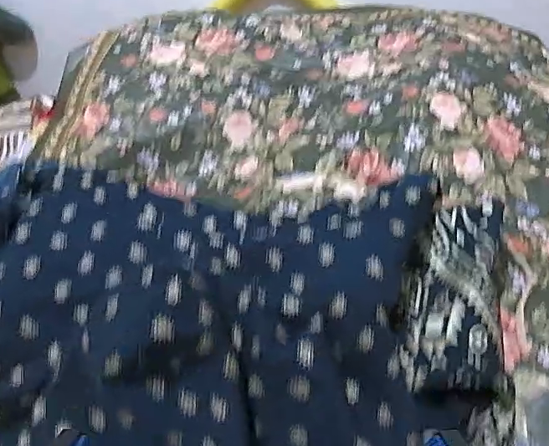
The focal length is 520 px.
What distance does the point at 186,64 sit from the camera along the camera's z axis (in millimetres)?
680

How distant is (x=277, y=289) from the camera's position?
31.2cm

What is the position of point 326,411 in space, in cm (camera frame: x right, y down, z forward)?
(2.9, 10.1, 26.5)

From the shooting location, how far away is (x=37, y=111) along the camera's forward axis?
1.055m

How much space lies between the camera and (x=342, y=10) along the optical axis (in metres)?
0.785

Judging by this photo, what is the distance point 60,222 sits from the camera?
34.4cm

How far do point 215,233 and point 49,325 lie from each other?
127 millimetres

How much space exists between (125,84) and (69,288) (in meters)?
0.419

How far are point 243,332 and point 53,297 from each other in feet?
0.418

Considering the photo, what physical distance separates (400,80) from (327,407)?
0.426 meters

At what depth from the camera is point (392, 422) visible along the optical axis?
0.261 meters

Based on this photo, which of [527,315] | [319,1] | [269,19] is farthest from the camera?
[319,1]

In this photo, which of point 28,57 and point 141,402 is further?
point 28,57

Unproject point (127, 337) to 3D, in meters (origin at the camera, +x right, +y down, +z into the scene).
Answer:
(-0.078, 0.059, 0.260)

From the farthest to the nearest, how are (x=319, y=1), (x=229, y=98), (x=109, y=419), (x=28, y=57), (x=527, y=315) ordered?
(x=28, y=57) → (x=319, y=1) → (x=229, y=98) → (x=527, y=315) → (x=109, y=419)

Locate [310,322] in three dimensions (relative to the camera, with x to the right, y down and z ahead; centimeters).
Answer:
(2.1, 5.7, 29.1)

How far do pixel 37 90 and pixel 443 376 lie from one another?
6.083 ft

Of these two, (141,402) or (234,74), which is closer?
(141,402)

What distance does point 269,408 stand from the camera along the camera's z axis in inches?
10.55

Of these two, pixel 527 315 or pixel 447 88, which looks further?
pixel 447 88

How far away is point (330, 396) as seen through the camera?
0.268 meters

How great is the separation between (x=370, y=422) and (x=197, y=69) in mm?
545

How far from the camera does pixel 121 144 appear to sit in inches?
24.23
